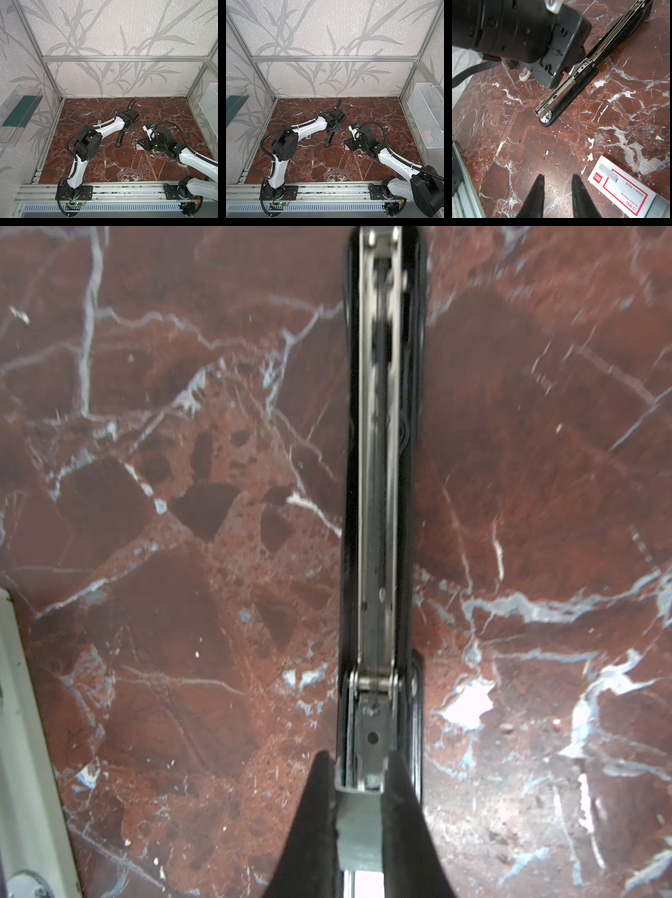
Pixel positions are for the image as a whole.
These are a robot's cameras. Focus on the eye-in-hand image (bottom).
### Is the point at (102, 405) further away from the camera than the black stapler at (383, 459)? (Y/N)
Y

### Is the point at (500, 666) further away from the camera than the point at (11, 562)? (Y/N)
N

### Is the point at (161, 310) further away from the camera than the point at (621, 603)? (Y/N)
Y

### What's the depth of the point at (498, 384) in this frame in meters?
0.135

### How far does the camera sit from the point at (369, 745) in meters?
0.120

### Distance between the point at (11, 562) and the black stapler at (383, 459) please
(Unit: meters)
0.186

